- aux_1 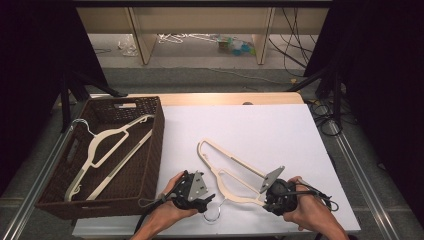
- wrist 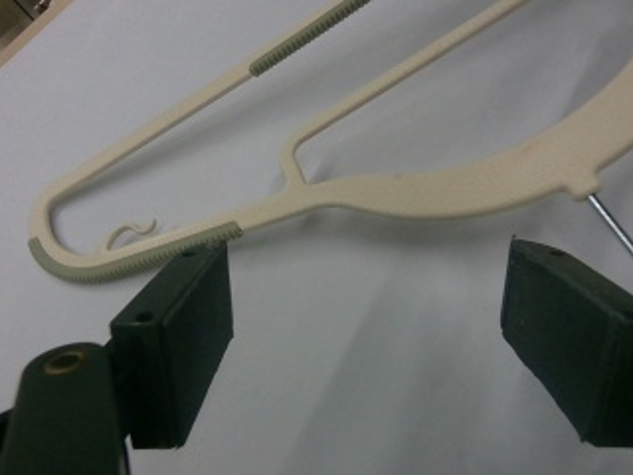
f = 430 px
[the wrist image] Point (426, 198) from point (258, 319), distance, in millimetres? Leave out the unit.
73
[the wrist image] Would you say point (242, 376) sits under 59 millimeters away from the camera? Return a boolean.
False
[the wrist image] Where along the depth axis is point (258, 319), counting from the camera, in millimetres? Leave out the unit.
155
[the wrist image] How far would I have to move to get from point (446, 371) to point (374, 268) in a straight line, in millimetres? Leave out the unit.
42
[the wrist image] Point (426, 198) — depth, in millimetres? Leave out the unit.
144
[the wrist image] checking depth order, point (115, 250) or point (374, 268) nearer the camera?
point (374, 268)
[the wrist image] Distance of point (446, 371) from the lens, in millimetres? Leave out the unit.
126
